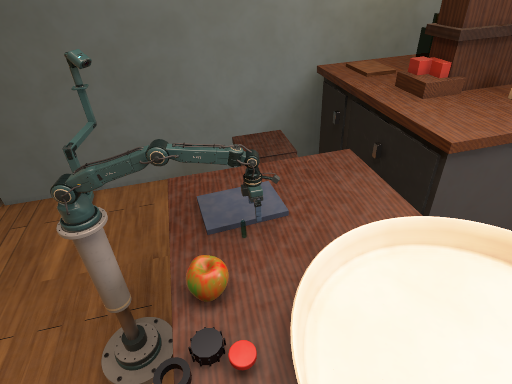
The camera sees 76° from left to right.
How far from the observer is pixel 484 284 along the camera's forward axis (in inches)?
41.41

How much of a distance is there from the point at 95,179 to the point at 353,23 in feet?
8.71

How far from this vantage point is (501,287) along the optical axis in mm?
1039

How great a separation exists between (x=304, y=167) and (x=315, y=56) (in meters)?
1.62

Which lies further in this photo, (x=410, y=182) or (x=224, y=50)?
(x=224, y=50)

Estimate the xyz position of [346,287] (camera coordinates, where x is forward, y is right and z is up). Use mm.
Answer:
(1069, 296, -312)

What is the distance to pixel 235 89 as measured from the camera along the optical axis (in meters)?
2.93

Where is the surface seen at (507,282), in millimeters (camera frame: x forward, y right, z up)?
(1054, 811, -292)

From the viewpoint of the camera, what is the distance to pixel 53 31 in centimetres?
238.4

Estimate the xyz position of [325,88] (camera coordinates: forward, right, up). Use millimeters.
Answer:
(2861, 608, 906)

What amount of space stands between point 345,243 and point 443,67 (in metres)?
1.56

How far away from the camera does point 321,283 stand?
3.488ft

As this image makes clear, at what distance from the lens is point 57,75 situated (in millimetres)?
2540

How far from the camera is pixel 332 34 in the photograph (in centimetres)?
286.8

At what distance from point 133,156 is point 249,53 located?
6.700 ft

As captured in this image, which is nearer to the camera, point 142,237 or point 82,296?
point 82,296

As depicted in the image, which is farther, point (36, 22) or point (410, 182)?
point (36, 22)

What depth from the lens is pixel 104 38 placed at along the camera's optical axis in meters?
2.48

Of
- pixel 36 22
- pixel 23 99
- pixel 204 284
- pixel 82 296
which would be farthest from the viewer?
pixel 23 99

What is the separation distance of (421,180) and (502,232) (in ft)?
2.56

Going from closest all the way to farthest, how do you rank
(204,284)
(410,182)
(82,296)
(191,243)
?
1. (204,284)
2. (191,243)
3. (410,182)
4. (82,296)

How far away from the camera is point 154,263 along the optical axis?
7.550 feet

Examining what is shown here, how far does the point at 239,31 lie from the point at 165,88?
0.78 metres
